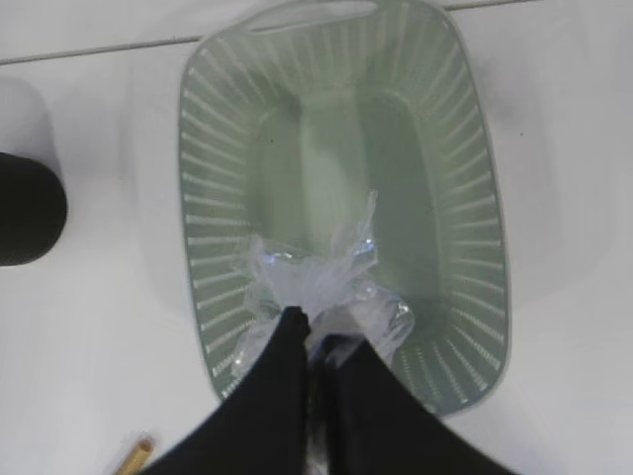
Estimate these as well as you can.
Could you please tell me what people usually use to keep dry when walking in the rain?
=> An umbrella or a raincoat
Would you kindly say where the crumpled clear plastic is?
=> In the green basket
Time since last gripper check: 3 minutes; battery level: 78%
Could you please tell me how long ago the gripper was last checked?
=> The gripper was last checked 3 minutes ago.
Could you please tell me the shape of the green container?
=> Rectangular with rounded corners
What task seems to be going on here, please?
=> The gripper seems to be picking up or placing some clear plastic in a container.
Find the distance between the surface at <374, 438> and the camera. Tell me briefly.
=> Somewhere near 6.7 centimeters.
